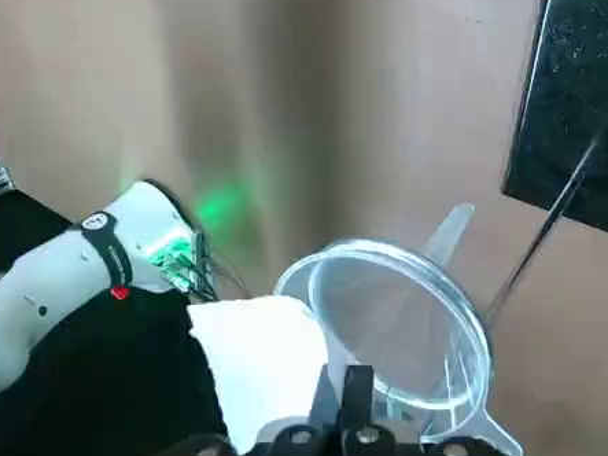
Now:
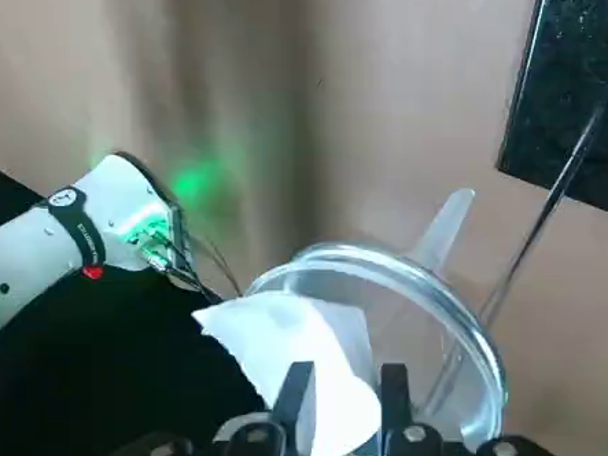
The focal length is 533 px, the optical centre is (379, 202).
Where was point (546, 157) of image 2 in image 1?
[547, 180]
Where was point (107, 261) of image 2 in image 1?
[133, 283]
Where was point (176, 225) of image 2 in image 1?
[199, 249]
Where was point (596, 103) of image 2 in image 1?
[591, 131]
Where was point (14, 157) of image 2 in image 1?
[47, 184]
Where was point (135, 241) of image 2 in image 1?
[160, 263]
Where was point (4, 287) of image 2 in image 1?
[43, 310]
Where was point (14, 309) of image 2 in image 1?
[48, 328]
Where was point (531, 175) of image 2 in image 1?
[533, 197]
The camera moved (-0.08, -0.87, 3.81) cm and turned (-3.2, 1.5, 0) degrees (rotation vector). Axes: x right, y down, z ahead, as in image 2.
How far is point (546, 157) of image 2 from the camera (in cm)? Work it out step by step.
In image 1: (547, 180)
Lens distortion: small
Without the rotation = (547, 180) rotated by (3.2, -1.5, 0) degrees = (532, 150)
Parallax in x = 532 − 546 = -14 px
Pixels from centre = 532 − 379 = 153 px
Depth = (focal length × move right − pixels from centre × move ahead) ÷ parallax = (533 × (-0.08) − 153 × 3.81) ÷ (-14) = (-42.64 − 582.93) ÷ (-14) = -625.57 ÷ (-14) = 44.7 cm
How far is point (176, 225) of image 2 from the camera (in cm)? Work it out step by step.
In image 1: (199, 249)
Lens distortion: small
Without the rotation = (199, 249) rotated by (3.2, -1.5, 0) degrees = (184, 219)
Parallax in x = 184 − 176 = 8 px, too small to triangulate
Depth ≈ 87.5 cm
